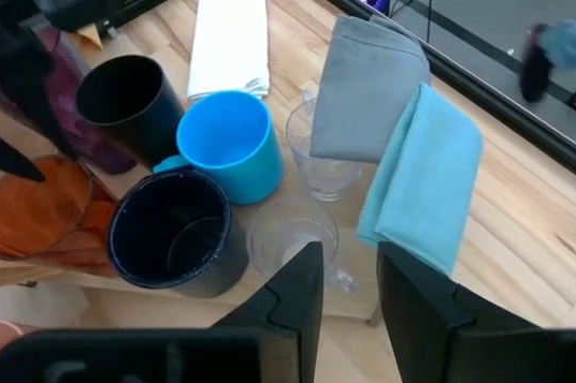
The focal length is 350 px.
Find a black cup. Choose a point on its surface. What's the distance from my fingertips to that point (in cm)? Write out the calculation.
Where the fingertips would meet: pixel (353, 254), depth: about 10.9 cm
Black cup: pixel (126, 97), depth: about 32.5 cm
Forward = object depth - fingertip depth = 32.5 - 10.9 = 21.6 cm
Right of the fingertips: about -19.3 cm
Down from the fingertips: about -11.1 cm
Distance = sqrt(forward^2 + right^2 + down^2) = sqrt(21.6^2 + (-19.3)^2 + (-11.1)^2) = 31.0 cm
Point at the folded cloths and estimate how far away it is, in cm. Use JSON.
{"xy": [421, 176], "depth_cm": 22.6}
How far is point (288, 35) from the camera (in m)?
0.566
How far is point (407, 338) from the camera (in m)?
0.080
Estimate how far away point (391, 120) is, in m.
0.252
